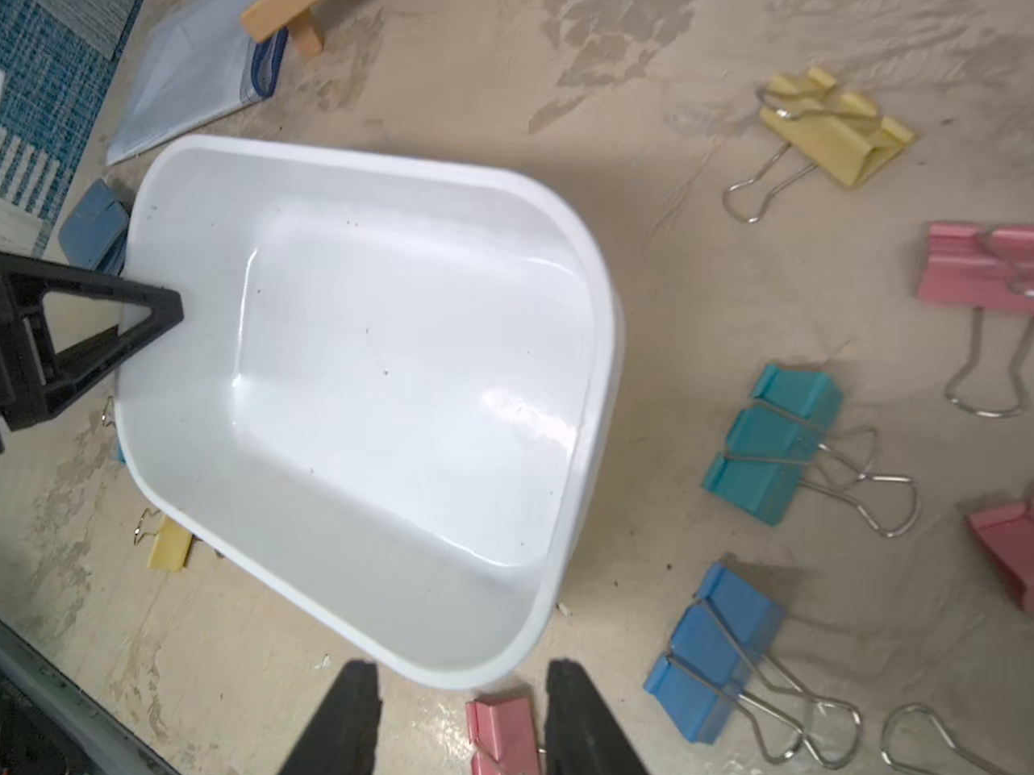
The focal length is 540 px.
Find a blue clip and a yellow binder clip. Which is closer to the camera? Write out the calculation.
Blue clip: pixel (703, 672), depth ≈ 18.7 cm
Yellow binder clip: pixel (832, 124), depth ≈ 21.0 cm
Comparison: 18.7 < 21.0
Closer to the camera: blue clip
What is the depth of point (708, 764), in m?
0.190
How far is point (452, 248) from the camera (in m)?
0.257
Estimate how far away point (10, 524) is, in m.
0.469
